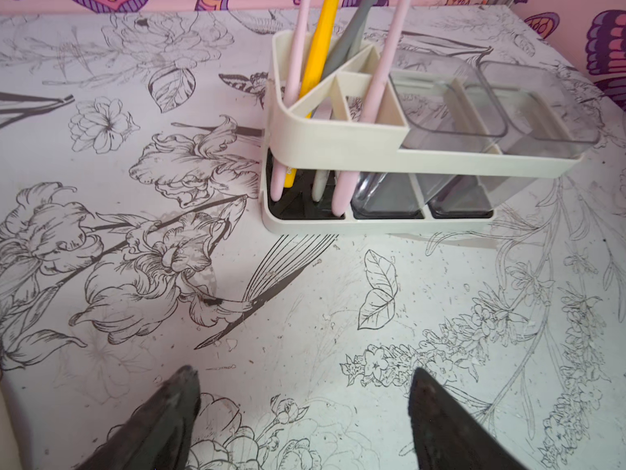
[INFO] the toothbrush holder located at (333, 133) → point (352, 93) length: 1.5 inches
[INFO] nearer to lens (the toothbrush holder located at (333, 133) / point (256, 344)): The toothbrush holder located at (333, 133)
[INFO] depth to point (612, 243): 12.7 inches
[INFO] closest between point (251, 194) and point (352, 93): Point (352, 93)
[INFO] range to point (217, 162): 9.9 inches
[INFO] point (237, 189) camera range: 9.6 inches
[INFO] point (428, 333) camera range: 8.9 inches
